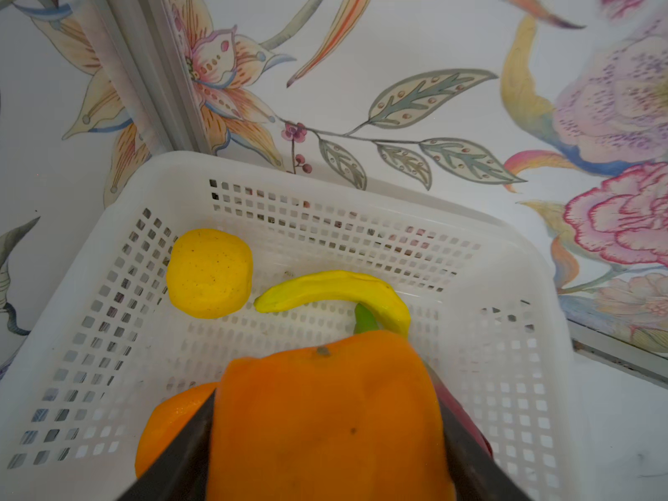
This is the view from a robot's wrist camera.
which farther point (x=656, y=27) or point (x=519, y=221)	point (x=519, y=221)
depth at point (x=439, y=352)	29.8 centimetres
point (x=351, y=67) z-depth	20.5 centimetres
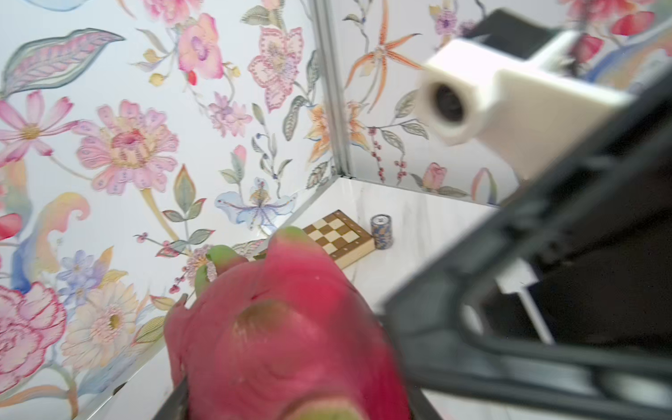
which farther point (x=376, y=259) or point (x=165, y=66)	point (x=376, y=259)
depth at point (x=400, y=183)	83.1 centimetres
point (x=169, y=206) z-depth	51.0 centimetres
